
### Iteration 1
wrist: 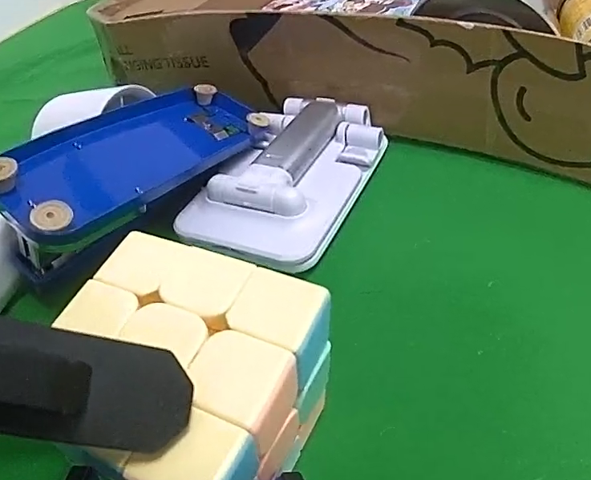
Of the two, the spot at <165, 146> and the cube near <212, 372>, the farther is the spot at <165, 146>.
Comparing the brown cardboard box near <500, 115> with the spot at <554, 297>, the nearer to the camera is the spot at <554, 297>.
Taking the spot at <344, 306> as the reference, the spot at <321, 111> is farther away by 6.2 cm.
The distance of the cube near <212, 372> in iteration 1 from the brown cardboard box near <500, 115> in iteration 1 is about 19.0 cm.
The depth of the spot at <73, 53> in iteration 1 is 50.6 cm.

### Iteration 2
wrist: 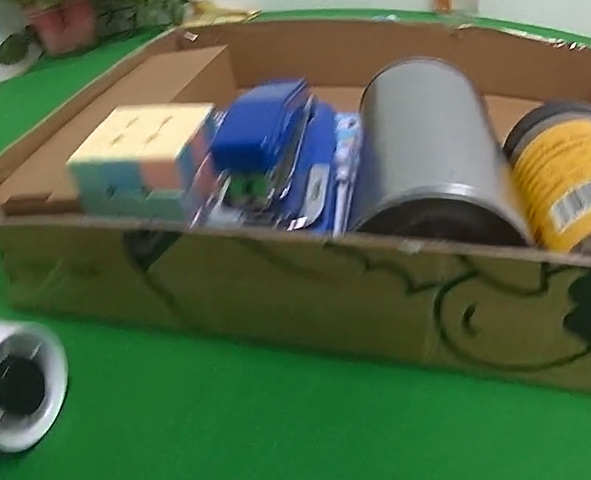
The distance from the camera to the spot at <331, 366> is 21.8 cm.
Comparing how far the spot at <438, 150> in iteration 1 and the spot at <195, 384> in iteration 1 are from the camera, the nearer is the spot at <195, 384> in iteration 1.
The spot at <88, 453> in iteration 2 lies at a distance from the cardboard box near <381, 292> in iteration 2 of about 14.2 cm.
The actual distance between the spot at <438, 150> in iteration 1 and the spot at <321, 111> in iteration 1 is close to 6.1 cm.
